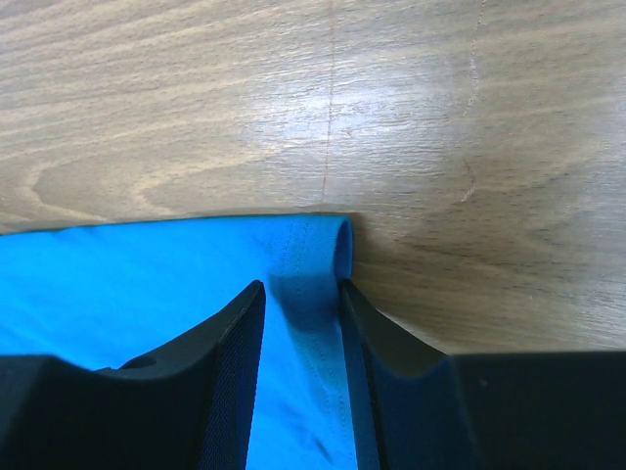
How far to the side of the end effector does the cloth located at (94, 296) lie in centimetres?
left by 13.2 centimetres
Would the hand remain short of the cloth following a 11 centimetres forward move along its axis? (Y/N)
N
